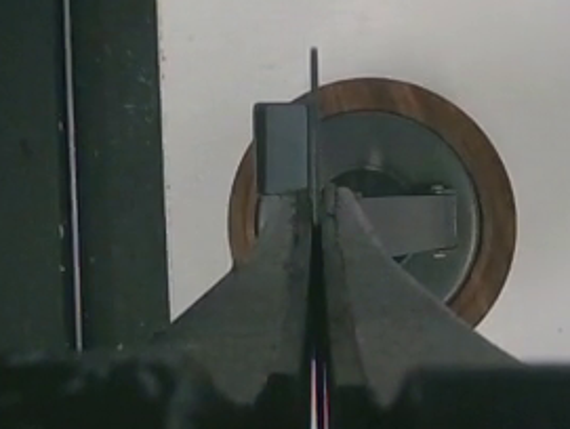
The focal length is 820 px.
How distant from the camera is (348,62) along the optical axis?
32.3 centimetres

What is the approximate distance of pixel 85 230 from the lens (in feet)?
1.069

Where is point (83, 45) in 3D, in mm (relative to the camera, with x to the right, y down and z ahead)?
(-79, -67, 321)

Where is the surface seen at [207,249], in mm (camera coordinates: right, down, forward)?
(-30, 13, 328)

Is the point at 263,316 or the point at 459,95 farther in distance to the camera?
the point at 459,95

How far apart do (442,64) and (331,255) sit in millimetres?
229

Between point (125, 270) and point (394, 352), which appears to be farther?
point (125, 270)

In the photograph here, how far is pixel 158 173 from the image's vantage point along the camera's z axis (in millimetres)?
326

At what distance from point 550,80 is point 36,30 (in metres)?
0.205

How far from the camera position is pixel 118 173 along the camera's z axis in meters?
0.325

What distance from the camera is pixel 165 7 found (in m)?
0.320

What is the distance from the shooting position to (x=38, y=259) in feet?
1.061

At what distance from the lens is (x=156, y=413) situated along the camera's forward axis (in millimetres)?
39

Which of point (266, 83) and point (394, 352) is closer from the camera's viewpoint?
point (394, 352)

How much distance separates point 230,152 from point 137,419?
0.291 meters

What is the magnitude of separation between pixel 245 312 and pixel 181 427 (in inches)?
1.93

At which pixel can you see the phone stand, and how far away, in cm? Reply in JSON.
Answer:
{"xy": [404, 173], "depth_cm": 26.6}

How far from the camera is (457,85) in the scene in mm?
324
